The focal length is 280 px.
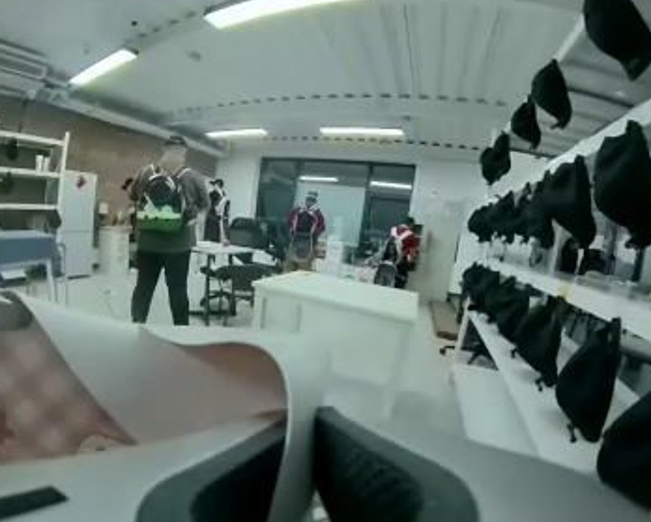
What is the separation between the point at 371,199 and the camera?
4.98 m

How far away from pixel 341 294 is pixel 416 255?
355.0cm

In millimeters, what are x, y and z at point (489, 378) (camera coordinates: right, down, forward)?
(1202, 855, 1808)

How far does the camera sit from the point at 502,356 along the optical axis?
43.77 inches

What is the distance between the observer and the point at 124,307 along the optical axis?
2.57 metres

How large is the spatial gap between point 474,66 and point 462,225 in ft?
8.98

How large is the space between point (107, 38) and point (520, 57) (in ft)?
13.18

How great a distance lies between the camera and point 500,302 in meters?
1.06

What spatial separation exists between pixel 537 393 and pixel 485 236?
3.822 feet

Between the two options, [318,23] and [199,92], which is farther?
[199,92]

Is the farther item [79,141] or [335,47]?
[79,141]

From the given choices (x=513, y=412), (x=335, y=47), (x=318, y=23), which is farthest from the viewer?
(x=335, y=47)

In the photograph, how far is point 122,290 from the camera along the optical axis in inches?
120.99

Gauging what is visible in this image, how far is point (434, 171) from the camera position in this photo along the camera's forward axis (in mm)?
4633

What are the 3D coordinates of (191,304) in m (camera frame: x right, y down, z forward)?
(-1.527, 0.490, 2.996)

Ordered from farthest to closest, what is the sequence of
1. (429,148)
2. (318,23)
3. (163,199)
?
(429,148) > (318,23) > (163,199)

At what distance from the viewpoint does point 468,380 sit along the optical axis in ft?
5.83

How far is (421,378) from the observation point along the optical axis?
2.11 m

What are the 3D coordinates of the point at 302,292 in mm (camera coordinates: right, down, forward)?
(-111, 152, 1331)

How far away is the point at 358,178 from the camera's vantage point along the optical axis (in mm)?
4986

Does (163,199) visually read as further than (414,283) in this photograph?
No

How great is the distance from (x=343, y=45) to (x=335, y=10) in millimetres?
509

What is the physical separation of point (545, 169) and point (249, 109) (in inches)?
164.86
